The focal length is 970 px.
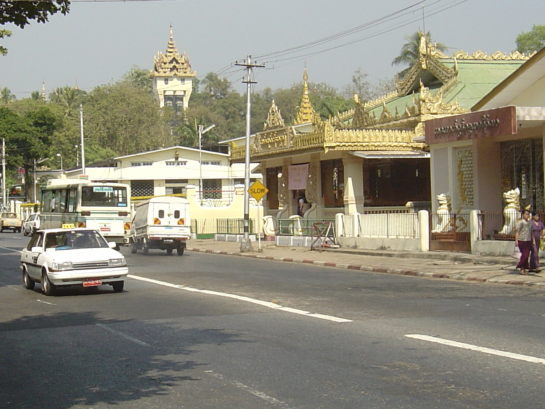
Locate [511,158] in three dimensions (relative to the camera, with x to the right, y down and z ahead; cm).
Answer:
(793, -153, 3295)

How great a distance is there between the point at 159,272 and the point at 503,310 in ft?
41.6

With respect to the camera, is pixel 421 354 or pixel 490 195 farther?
pixel 490 195

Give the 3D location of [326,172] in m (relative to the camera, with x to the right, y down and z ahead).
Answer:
(2.51, -1.50, 46.10)

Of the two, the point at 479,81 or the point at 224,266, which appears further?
the point at 479,81

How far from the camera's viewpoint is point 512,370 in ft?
33.7

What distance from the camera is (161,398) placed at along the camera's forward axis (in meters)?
9.26

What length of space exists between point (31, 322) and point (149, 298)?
3.68 metres

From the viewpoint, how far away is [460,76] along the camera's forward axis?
42828mm

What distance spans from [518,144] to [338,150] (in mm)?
10278

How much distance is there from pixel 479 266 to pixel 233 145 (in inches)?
997

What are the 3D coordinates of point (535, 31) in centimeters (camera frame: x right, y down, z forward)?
(1972, -1305, 7473)

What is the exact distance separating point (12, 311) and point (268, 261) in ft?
56.7

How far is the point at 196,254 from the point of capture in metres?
39.2

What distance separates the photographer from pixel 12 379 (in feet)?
34.8

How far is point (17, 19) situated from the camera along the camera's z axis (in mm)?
21195

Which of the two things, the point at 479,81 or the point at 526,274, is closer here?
the point at 526,274

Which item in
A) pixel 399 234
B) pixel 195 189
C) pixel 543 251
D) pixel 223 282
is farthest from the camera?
pixel 195 189

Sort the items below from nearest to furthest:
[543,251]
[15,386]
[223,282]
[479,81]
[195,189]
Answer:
1. [15,386]
2. [223,282]
3. [543,251]
4. [479,81]
5. [195,189]

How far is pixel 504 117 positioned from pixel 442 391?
816 inches

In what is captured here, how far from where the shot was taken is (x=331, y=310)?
16550 millimetres

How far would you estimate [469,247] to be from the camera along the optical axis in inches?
1279

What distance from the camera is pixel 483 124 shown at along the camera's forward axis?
30.5 m
